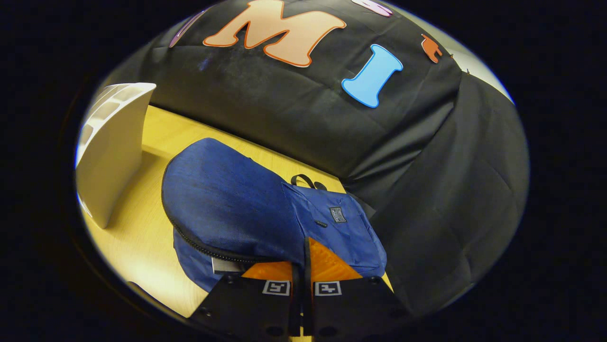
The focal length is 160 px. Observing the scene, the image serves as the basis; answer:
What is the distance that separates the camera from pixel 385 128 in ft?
1.722

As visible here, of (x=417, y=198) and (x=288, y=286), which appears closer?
(x=288, y=286)

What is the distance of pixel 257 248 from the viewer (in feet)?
0.322

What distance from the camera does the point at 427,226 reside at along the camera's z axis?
440 mm

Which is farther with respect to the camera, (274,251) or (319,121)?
(319,121)

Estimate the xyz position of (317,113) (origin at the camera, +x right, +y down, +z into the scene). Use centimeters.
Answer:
(4.5, -23.7, 48.0)

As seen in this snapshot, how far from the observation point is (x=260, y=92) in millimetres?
410

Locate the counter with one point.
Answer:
(137, 237)

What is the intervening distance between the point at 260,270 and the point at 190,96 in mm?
628

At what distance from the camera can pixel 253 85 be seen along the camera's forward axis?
0.389 m

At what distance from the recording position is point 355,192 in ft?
2.430

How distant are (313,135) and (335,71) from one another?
0.274 metres

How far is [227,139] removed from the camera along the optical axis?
0.487m

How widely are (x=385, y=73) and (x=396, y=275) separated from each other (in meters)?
0.928

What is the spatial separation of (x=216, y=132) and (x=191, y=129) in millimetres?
101

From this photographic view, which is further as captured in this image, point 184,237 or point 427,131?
point 427,131

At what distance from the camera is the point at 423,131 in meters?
0.511

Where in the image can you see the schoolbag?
(237,213)

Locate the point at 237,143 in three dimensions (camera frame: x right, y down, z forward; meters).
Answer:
(-0.239, -0.127, 0.502)
